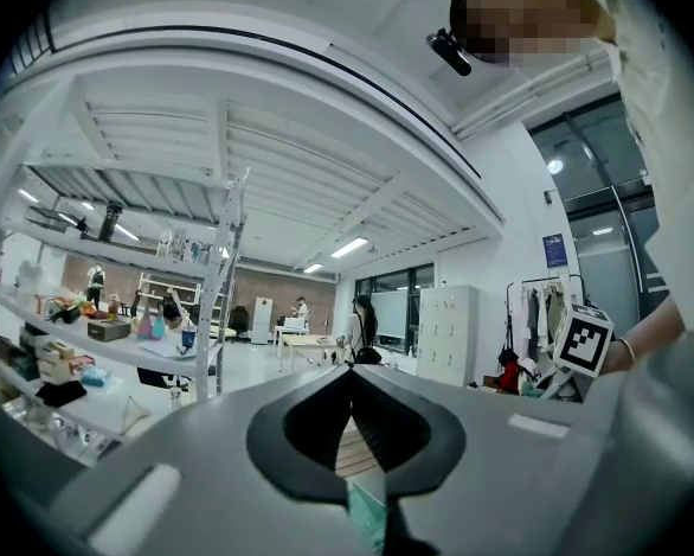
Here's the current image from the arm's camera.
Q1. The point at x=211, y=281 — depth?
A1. 65.0 centimetres

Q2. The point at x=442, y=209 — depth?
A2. 245.7 centimetres

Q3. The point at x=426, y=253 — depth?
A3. 364.9 centimetres

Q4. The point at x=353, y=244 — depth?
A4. 317.1 centimetres

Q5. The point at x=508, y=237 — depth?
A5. 226.8 centimetres

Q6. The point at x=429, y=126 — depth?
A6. 200.2 centimetres

